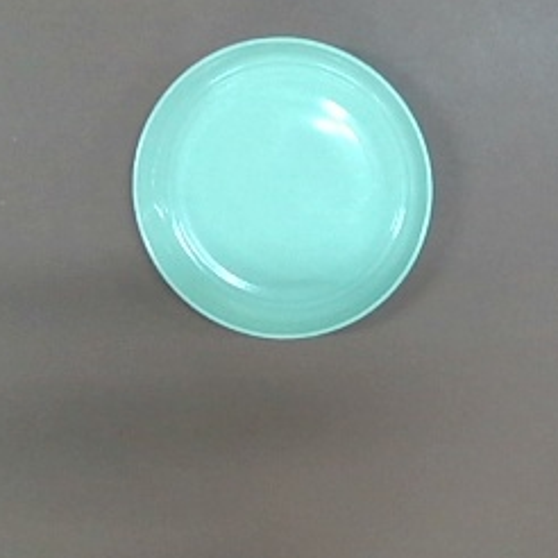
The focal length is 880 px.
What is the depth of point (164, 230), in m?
0.596
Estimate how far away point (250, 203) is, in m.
0.601
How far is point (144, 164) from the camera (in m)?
0.581
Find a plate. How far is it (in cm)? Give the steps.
Position in the image: (284, 171)
Opposite edges: (132, 188), (432, 188)
Span in pixels = 432 - 132 = 300 px
True span ~ 19.9 cm
Depth = focal length * true span / span in pixels = 880 * 19.9 / 300 = 58.4 cm
